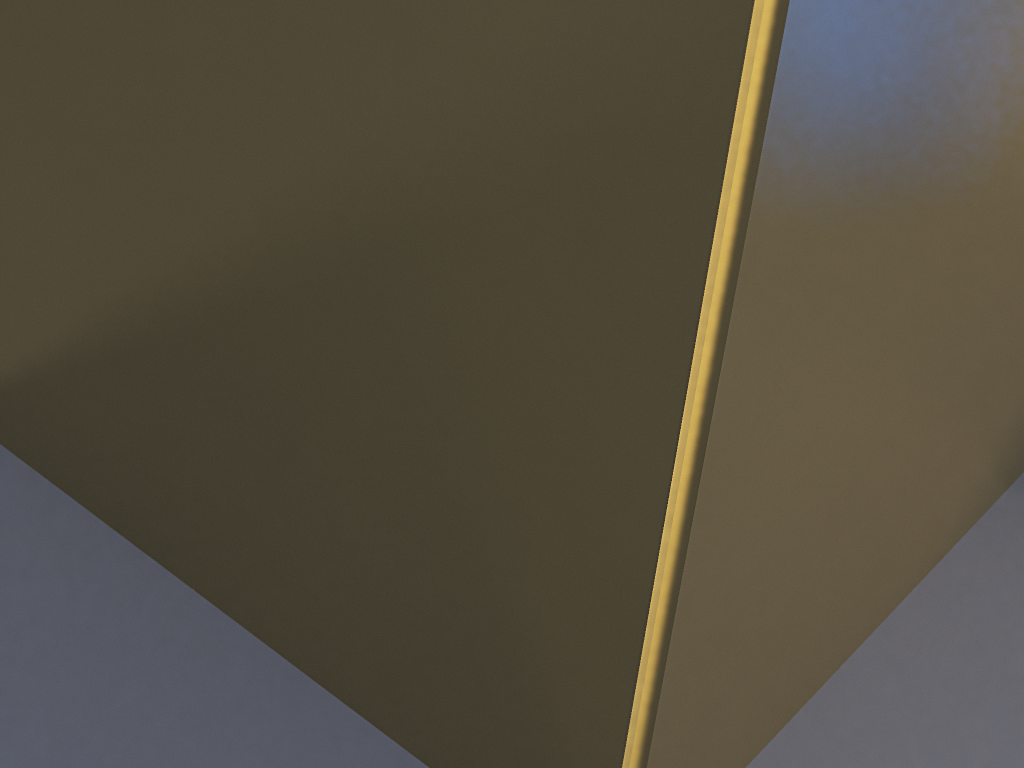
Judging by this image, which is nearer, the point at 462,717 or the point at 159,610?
the point at 462,717

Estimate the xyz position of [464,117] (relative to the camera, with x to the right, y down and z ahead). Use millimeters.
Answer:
(-10, -55, 487)

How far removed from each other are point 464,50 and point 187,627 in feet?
0.873

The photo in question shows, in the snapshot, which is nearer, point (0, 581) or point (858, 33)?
point (858, 33)

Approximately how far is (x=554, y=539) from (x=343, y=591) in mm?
101

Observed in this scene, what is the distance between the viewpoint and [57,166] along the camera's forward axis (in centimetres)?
61.0

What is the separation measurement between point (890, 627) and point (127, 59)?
291 millimetres

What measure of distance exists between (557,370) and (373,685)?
6.72 inches

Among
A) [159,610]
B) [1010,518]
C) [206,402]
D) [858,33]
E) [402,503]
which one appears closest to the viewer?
[858,33]

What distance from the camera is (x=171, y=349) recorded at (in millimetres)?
624

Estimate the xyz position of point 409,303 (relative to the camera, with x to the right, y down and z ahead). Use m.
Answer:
(-0.023, -0.018, 0.538)

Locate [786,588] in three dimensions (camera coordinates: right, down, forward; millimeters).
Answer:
(71, 53, 603)

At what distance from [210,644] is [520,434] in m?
0.182

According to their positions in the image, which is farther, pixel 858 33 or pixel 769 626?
pixel 769 626

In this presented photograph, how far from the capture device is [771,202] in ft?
1.498

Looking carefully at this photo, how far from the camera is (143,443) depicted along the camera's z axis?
0.665 m

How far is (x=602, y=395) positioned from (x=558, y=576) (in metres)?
0.068

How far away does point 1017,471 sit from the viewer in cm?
74.1

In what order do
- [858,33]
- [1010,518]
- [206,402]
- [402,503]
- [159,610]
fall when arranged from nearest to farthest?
[858,33] → [402,503] → [206,402] → [159,610] → [1010,518]

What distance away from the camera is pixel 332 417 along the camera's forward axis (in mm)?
588

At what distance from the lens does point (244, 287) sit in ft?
1.909

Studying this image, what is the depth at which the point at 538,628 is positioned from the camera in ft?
1.897

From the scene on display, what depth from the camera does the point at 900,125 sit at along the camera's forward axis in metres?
0.492
